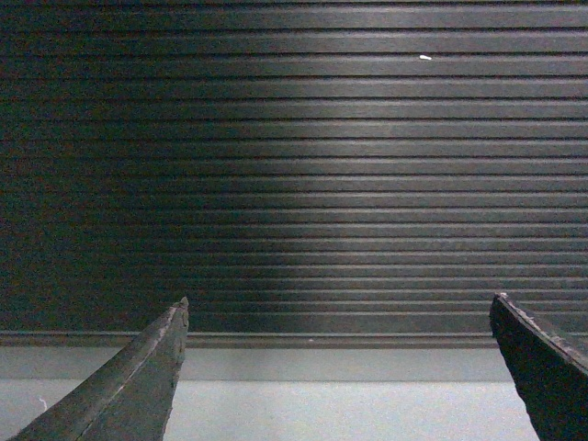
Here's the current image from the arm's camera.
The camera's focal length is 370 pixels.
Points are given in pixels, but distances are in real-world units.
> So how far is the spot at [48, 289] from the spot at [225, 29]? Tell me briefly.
About 44.3 centimeters, straight-line.
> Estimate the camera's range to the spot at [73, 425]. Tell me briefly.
Roughly 6.2 centimeters.
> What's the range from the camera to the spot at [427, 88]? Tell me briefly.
39.0 centimeters.
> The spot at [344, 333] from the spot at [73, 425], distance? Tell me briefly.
Roughly 53.5 centimeters.
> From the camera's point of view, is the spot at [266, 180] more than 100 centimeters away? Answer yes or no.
no
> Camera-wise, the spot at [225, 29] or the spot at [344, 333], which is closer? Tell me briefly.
Should be the spot at [225, 29].
